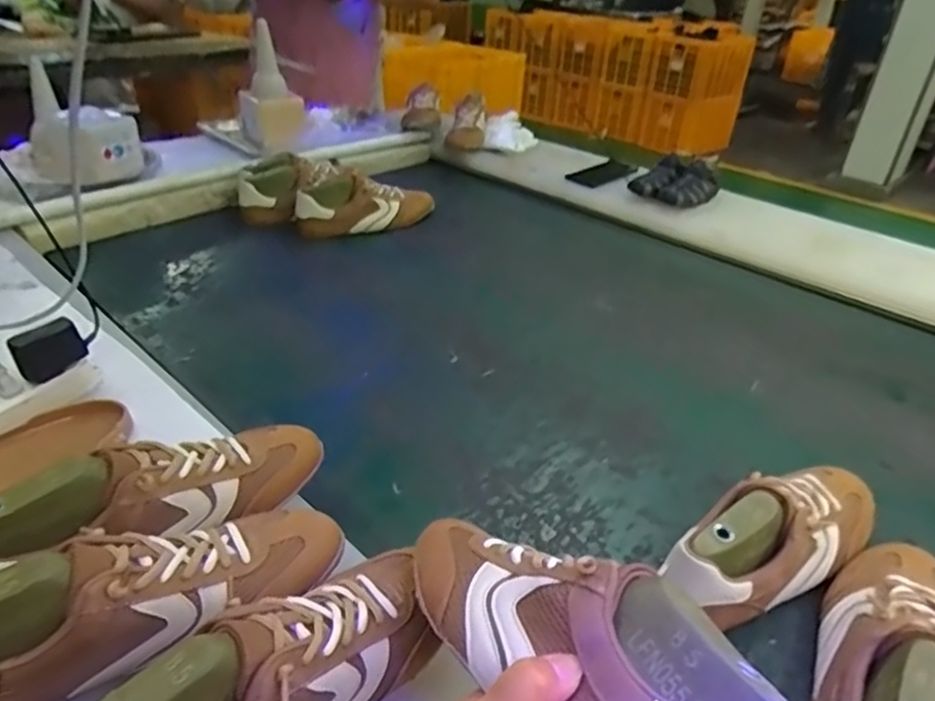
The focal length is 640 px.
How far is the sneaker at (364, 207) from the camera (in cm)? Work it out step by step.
Edge pixels: (295, 210), (432, 196)
Real span across the view ≈ 25.1 cm
Span in the image = sqrt((432 - 295)^2 + (210 - 196)^2) = 138 px
Distance from the camera = focal length * real span / span in the image = 640 * 25.1 / 138 = 116.4 cm
